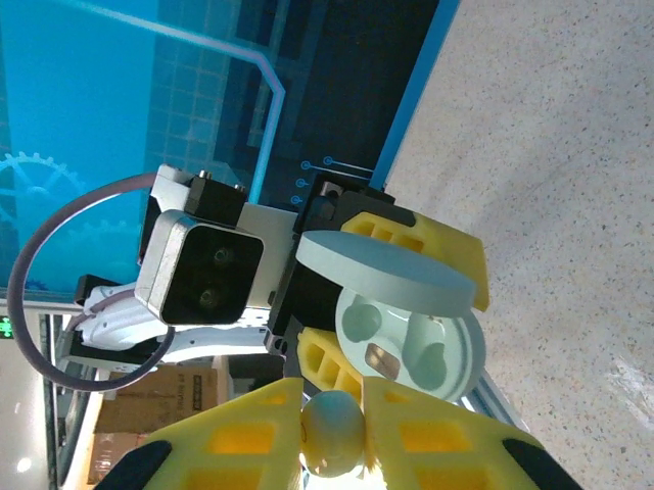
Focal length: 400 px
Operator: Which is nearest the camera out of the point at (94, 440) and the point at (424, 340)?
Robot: That would be the point at (424, 340).
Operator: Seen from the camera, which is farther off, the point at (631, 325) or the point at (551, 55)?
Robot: The point at (551, 55) is the more distant one.
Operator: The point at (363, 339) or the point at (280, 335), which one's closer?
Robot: The point at (363, 339) is closer to the camera.
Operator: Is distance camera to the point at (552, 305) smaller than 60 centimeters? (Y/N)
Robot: Y.
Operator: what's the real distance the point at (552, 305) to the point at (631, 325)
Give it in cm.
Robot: Around 7.1 centimeters, point to point.
